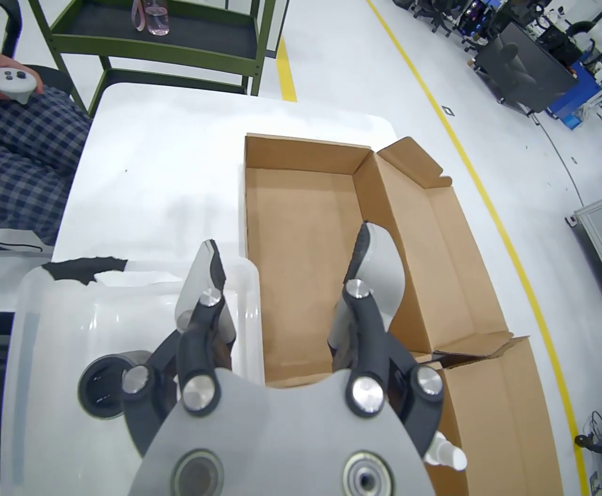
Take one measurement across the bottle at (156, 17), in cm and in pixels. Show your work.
Physical span ≈ 7.6 cm
Edge pixels: (145, 18), (168, 16)
Span in the image = √((168 - 145)² + (18 - 16)²) = 23 px
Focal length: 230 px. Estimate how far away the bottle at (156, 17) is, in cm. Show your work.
Distance from the camera = focal length · physical span / span in the image = 230 · 7.6 / 23 = 76.0 cm
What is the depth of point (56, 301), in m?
0.210
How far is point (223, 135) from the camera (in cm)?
39.9
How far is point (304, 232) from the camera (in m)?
0.358
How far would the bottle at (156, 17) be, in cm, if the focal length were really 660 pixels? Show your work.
Distance from the camera = focal length · physical span / span in the image = 660 · 7.6 / 23 = 218.1 cm
